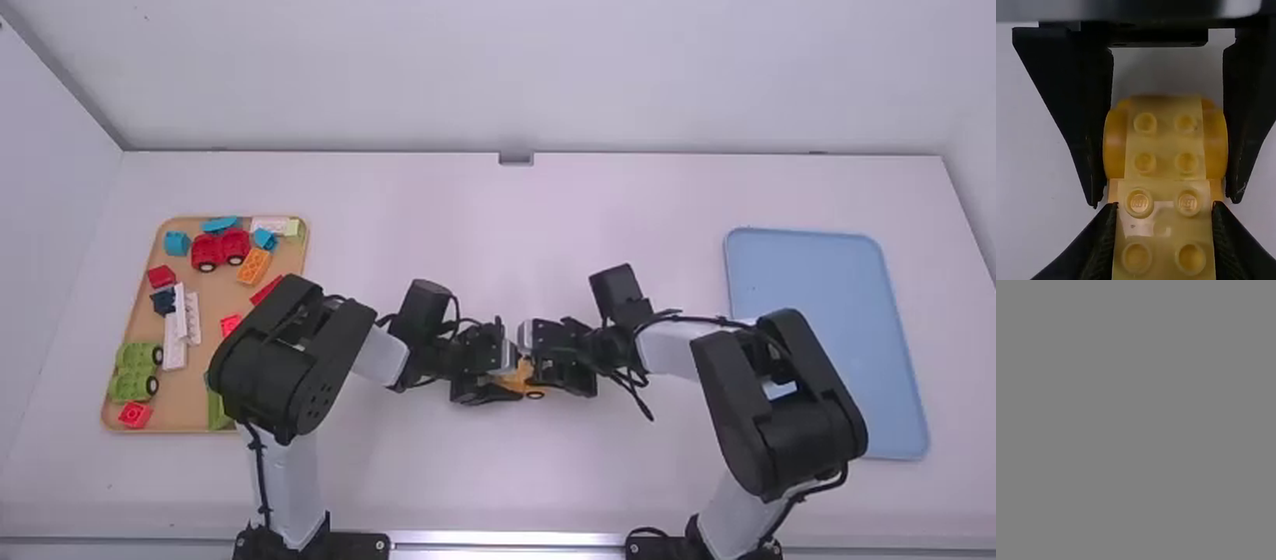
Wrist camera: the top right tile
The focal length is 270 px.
the car near [1165, 137] relative to the jaws, all three axes please
Reply in plain English. Answer: 0 mm to the left, 20 mm up and 22 mm forward to reach the car near [1165, 137].
